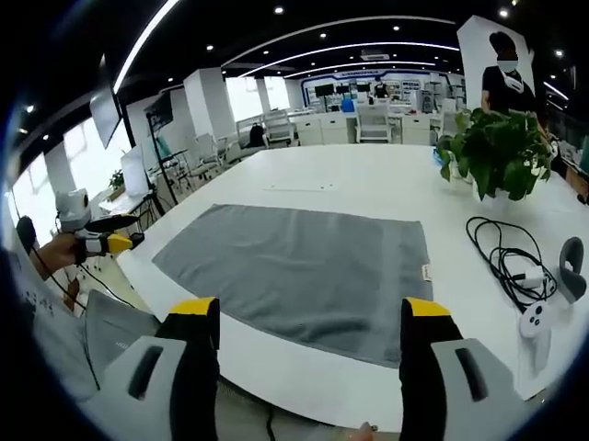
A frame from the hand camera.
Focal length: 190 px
Operator: What's the camera's distance to the spot at (164, 94)?
Robot: 4.3 feet
Operator: How far is the spot at (311, 71) from the spot at (164, 94)?
Robot: 19.9 feet
Operator: Not the pixel distance, the real one: how far is the spot at (170, 166) from the spot at (223, 116)?
Robot: 8.9 feet
Operator: Camera distance of the spot at (433, 310)?
Robot: 0.3 feet
Operator: Quick one: the spot at (223, 116) nearer the lens than the spot at (170, 166)? Yes or no?
Robot: no
